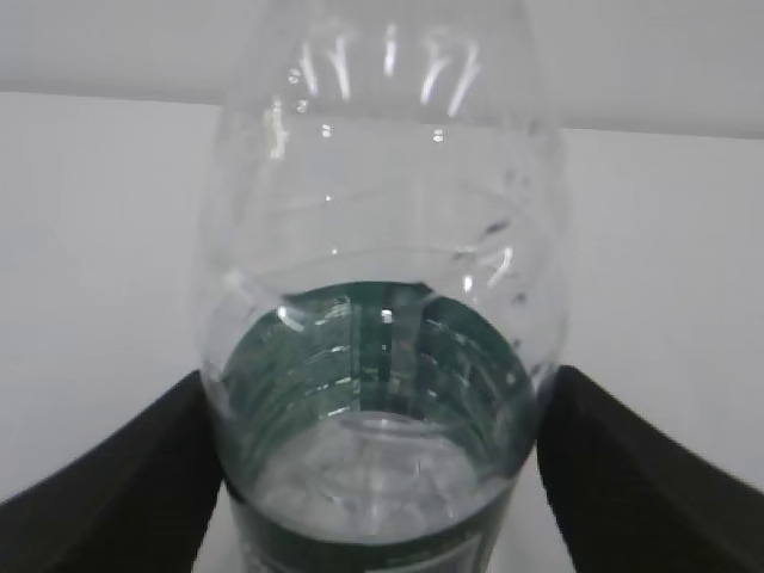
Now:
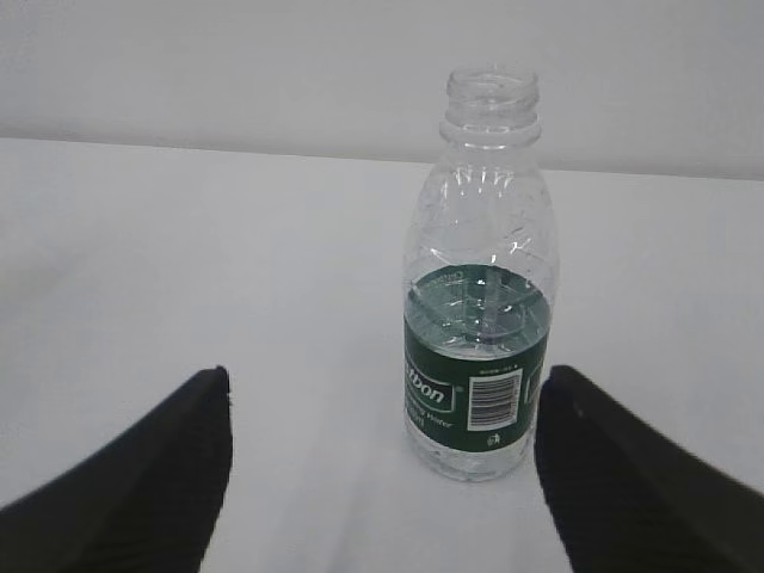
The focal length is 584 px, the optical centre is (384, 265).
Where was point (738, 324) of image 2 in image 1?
[743, 332]
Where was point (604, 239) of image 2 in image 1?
[547, 211]
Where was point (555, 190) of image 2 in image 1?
[477, 146]
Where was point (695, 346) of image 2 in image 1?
[695, 372]
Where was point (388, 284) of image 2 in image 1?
[243, 288]
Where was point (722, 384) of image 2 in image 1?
[747, 436]
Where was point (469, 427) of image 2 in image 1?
out of view
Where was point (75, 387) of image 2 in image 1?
out of view
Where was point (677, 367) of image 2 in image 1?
[678, 409]
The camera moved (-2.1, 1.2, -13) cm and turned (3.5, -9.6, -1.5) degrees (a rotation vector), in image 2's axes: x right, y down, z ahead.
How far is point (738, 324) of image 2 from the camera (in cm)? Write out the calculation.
In image 1: (743, 332)
Lens distortion: small
With the camera's turn undone = (743, 332) rotated by (-3.5, 9.6, 1.5) degrees = (897, 392)
Disparity in x = 897 - 738 = 159 px
Pixels from centre = 897 - 384 = 513 px
Depth = (focal length * move right - pixels from centre * move ahead) / disparity = (584 * (-2.1) - 513 * (-13)) / 159 = (-1226.4 - (-6669)) / 159 = 5442.6 / 159 = 34.2 cm
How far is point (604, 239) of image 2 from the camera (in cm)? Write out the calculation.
In image 1: (547, 211)
Lens distortion: small
With the camera's turn undone = (547, 211) rotated by (-3.5, 9.6, 1.5) degrees = (659, 250)
Disparity in x = 659 - 604 = 55 px
Pixels from centre = 659 - 384 = 275 px
Depth = (focal length * move right - pixels from centre * move ahead) / disparity = (584 * (-2.1) - 275 * (-13)) / 55 = (-1226.4 - (-3575)) / 55 = 2348.6 / 55 = 42.7 cm
